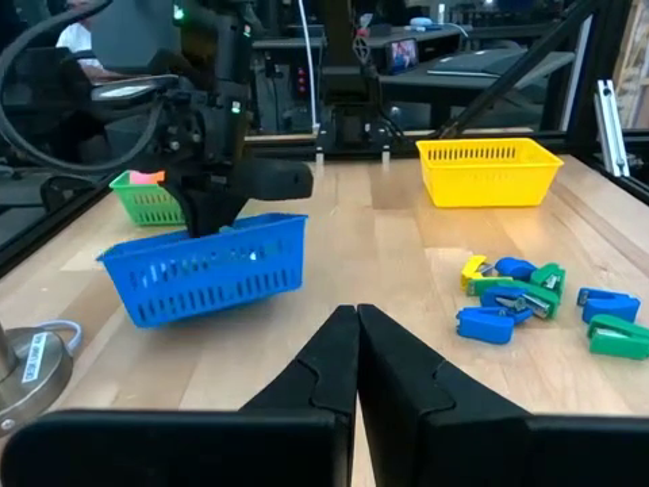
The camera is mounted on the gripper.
- Would the blue basket at (180, 276) make it through a 2.8 centimeters-wide passage?
a: Yes b: No
- b
- Say the depth of the blue basket at (180, 276).
a: 30 centimeters b: 16 centimeters
- a
- Estimate how far from the lens the green basket at (150, 204) is.
a: 92 centimeters b: 51 centimeters c: 167 centimeters d: 28 centimeters
- b
- What's the end-to-end length of the blue basket at (180, 276)?
a: 9 centimeters b: 13 centimeters
- b
- What's the depth to the yellow basket at (480, 171)?
a: 90 centimeters b: 166 centimeters c: 305 centimeters d: 49 centimeters
- d
